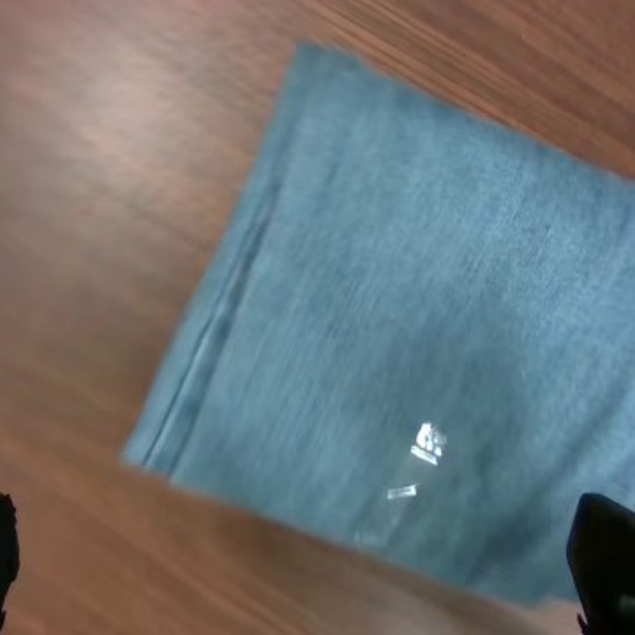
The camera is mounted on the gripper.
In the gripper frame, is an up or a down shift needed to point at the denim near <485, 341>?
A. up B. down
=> B
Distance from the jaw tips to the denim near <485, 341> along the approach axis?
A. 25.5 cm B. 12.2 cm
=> B
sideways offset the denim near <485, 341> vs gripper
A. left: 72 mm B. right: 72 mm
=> B
